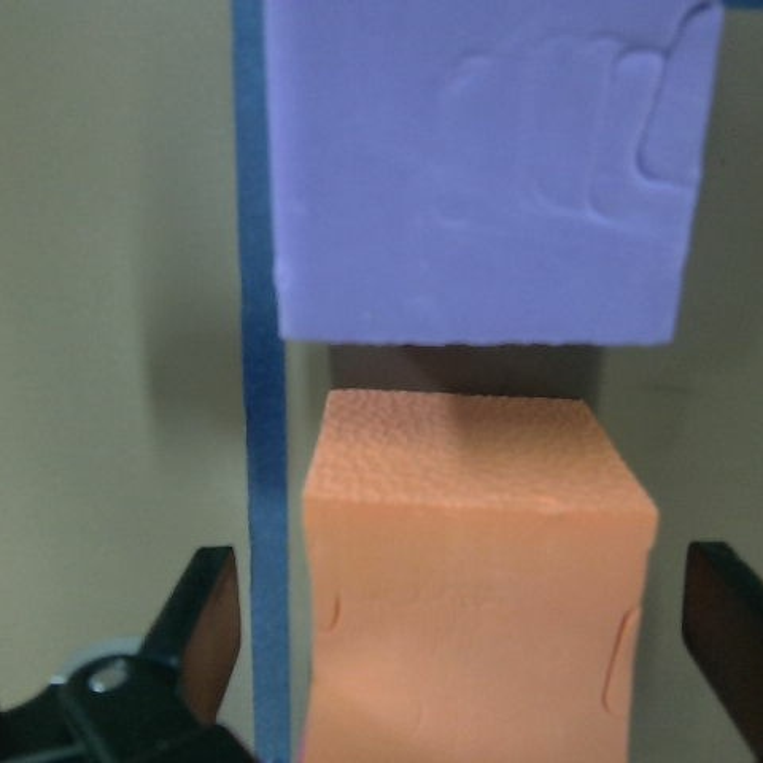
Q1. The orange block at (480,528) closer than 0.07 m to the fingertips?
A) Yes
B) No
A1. A)

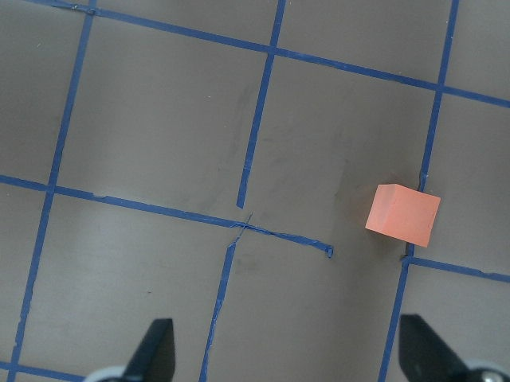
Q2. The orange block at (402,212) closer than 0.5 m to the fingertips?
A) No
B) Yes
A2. B)

